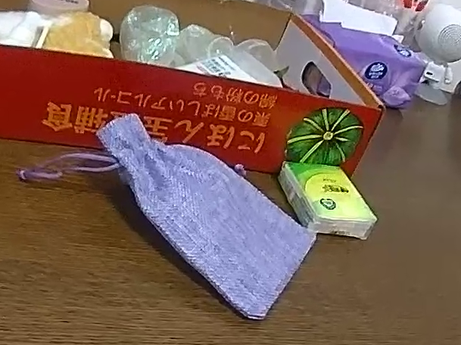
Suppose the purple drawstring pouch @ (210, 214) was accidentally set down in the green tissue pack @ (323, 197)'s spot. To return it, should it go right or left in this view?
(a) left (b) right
(a) left
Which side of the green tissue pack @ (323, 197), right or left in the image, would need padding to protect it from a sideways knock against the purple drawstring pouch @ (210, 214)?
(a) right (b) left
(b) left
